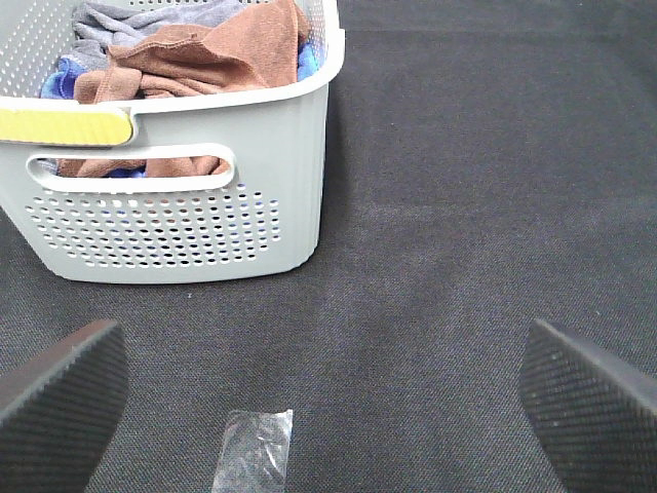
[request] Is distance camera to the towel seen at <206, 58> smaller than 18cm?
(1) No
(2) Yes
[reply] 1
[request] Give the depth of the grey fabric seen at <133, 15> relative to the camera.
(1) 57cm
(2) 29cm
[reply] 1
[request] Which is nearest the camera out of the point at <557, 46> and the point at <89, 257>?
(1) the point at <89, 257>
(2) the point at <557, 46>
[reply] 1
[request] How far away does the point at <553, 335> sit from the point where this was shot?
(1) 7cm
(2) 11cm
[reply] 2
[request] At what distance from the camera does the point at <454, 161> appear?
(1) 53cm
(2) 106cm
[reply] 1
